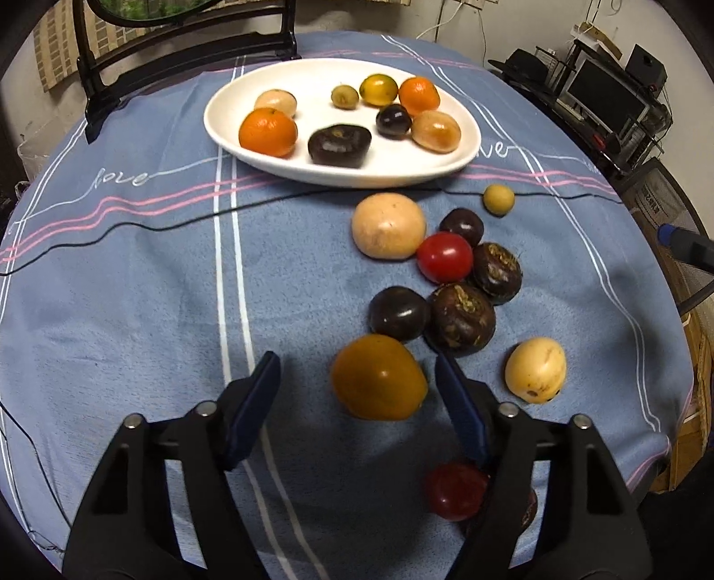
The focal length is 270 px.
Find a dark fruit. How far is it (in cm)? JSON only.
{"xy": [397, 315], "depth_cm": 12.8}
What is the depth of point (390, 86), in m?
0.23
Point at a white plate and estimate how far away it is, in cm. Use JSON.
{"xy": [392, 163], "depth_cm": 20.4}
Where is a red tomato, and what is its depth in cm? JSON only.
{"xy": [445, 256], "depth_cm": 14.7}
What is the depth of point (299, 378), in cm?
13.0
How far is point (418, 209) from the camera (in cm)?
15.9
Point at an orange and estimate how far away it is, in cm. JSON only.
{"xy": [266, 131], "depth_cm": 16.2}
